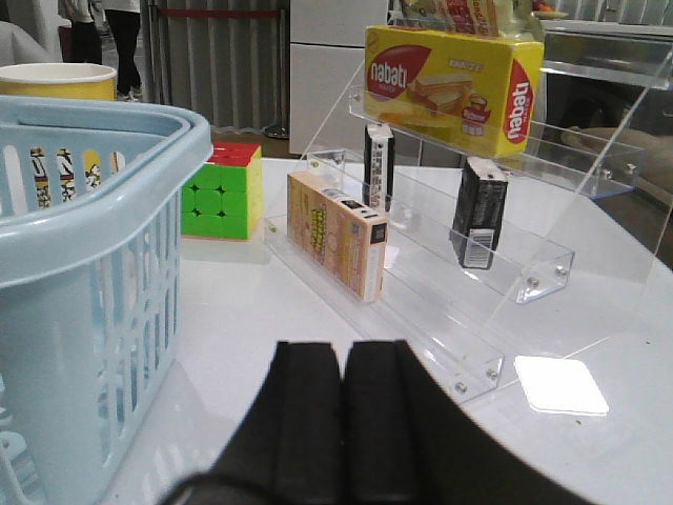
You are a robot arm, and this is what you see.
Comparing the similar dark packet with the puzzle cube, the nearer to the camera is the similar dark packet.
Going straight from the similar dark packet at (379, 163) to the puzzle cube at (223, 189) covers seven inches.
The estimated width of the Nabati box is four inches.
Out of the basket and the tissue, the one further from the camera is the tissue.
